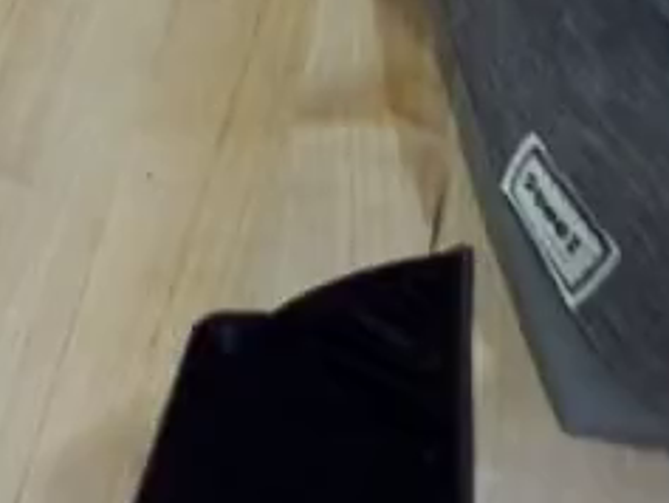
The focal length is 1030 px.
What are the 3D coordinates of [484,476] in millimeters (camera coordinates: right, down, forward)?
(38, 56, 256)

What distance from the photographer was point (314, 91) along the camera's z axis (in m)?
0.311

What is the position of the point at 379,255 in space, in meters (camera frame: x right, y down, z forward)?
(0.013, 0.001, 0.285)

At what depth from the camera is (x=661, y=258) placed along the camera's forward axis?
0.697ft

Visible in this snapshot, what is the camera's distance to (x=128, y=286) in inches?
11.40

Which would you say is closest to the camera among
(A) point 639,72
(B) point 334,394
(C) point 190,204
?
(B) point 334,394

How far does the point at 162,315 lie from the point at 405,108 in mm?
91

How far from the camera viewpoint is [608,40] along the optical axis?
8.50 inches

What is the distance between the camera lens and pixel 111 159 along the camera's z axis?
308 mm

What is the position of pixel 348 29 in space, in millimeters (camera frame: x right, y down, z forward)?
(5, -69, 320)

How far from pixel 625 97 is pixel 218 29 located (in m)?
0.154

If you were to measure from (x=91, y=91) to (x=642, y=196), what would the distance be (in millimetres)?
177

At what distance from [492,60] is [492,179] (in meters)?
0.031

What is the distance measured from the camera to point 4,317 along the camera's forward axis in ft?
0.949

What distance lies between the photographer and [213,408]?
153 mm

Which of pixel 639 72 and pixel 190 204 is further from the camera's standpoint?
pixel 190 204

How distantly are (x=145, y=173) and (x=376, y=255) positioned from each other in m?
0.072

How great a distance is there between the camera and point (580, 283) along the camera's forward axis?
0.779 ft

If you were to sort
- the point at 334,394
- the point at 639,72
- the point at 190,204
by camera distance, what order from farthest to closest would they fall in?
1. the point at 190,204
2. the point at 639,72
3. the point at 334,394

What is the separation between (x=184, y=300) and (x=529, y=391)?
9.5 cm

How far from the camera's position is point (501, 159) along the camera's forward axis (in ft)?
0.842
